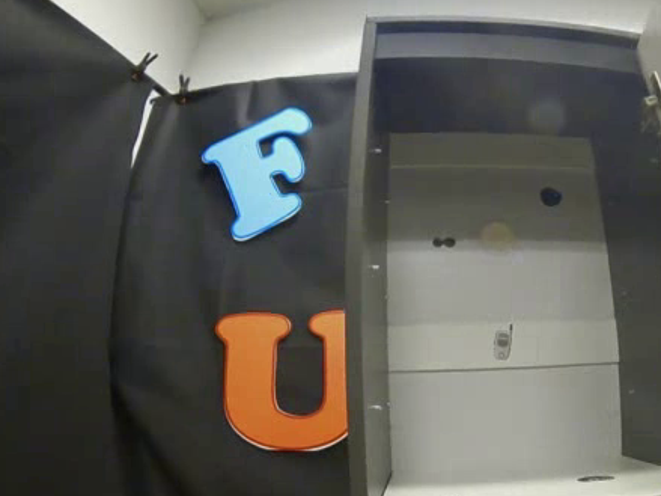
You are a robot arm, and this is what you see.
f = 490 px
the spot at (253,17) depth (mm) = 1980
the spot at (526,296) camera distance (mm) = 636
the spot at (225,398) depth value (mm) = 844
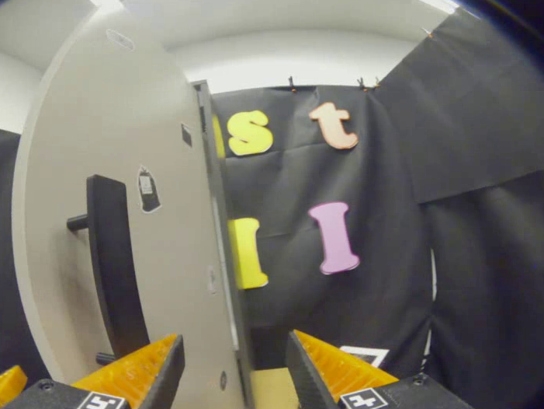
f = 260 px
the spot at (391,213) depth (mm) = 945
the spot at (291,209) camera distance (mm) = 953
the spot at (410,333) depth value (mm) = 831
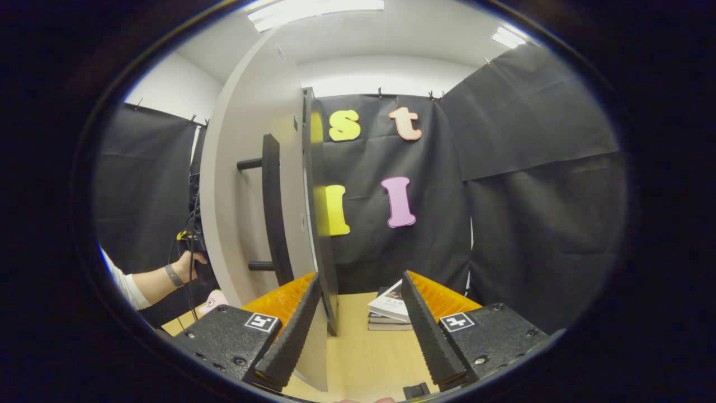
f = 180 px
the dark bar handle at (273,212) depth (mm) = 133
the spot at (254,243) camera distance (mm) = 149
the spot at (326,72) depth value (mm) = 1029
